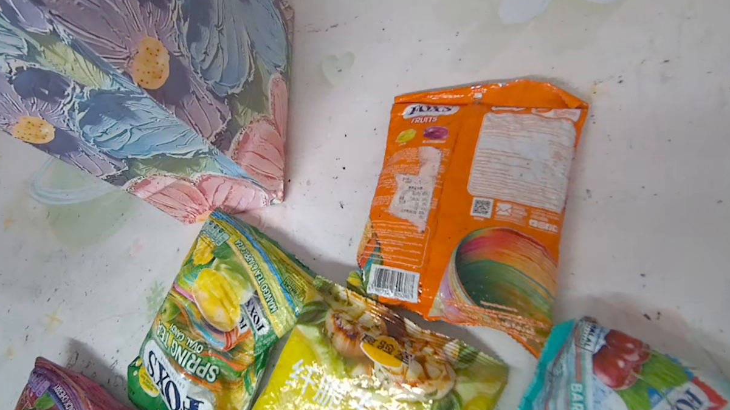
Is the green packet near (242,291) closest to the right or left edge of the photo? left
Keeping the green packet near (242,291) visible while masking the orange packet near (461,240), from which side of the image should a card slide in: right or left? right
